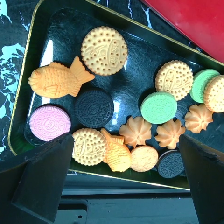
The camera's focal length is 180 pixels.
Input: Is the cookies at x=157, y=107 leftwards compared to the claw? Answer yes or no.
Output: No.
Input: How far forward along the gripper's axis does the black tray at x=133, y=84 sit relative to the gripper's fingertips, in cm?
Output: 8.4 cm.
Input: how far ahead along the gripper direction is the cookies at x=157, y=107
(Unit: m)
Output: 0.063 m.
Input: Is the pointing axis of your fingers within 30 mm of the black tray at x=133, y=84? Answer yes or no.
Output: Yes.
